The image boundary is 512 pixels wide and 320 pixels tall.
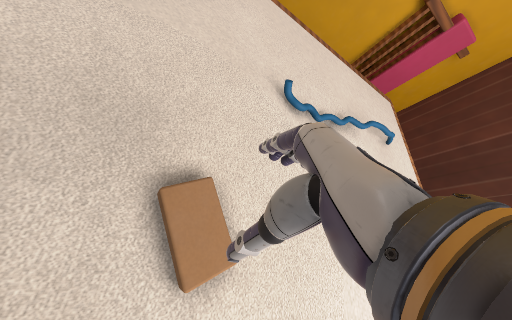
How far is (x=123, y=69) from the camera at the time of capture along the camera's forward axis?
31.4 cm

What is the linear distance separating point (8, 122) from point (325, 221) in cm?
36.3

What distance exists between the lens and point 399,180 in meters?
0.073

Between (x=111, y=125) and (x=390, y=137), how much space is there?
37.04 inches

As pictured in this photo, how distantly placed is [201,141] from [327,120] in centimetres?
47.4

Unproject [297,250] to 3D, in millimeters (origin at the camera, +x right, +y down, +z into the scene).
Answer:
(87, 189, 378)

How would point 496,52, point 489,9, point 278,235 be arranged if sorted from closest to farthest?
point 278,235, point 489,9, point 496,52

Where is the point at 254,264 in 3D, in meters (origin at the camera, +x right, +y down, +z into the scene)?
(-0.003, 0.184, 0.319)

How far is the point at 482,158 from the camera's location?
1.541m

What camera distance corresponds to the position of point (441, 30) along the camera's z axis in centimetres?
139.0

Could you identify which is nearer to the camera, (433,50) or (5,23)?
(5,23)

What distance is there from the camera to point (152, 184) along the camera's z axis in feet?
0.908

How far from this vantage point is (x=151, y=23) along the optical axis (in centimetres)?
38.0

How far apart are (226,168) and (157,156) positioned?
0.397 feet

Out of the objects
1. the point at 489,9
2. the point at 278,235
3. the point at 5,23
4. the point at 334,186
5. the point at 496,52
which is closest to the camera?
the point at 334,186

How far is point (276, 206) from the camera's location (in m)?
0.107

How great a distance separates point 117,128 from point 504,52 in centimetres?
279.1

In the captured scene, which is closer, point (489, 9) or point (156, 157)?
point (156, 157)

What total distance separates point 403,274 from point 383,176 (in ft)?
0.120

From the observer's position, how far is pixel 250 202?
0.358 m

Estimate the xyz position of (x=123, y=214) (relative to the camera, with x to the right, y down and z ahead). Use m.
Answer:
(-0.179, 0.074, 0.245)

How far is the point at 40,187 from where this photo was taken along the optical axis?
8.39 inches
